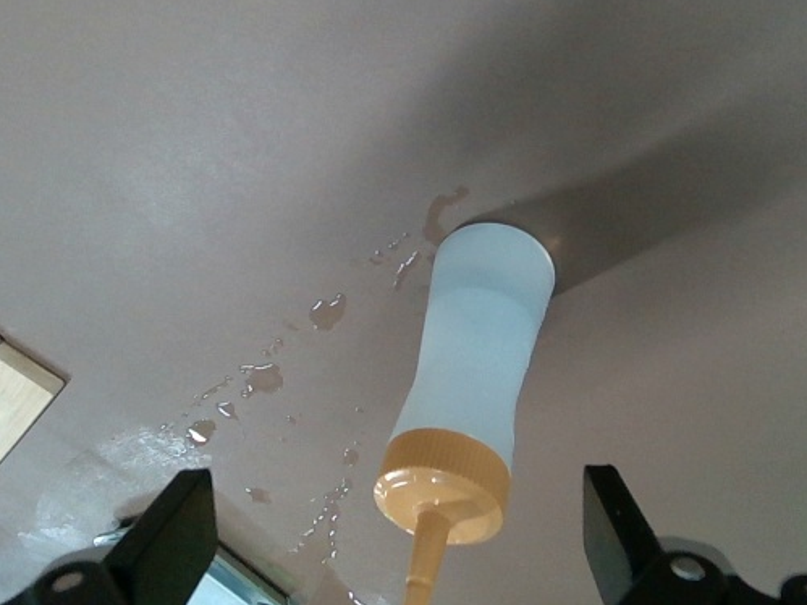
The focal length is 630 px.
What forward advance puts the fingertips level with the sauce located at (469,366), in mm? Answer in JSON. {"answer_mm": 115}
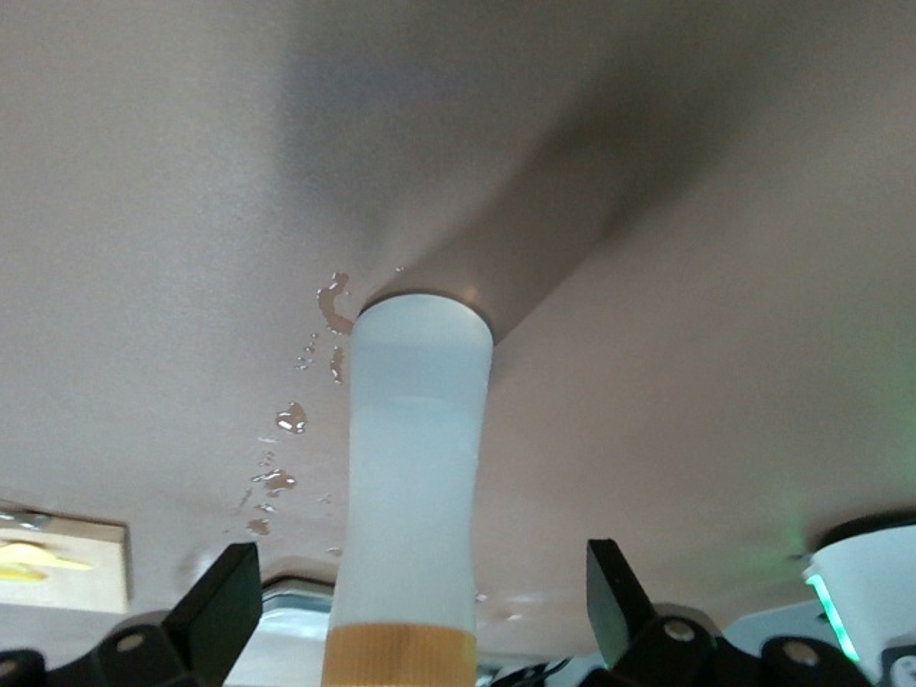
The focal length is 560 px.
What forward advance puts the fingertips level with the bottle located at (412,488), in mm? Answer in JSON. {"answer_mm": 47}
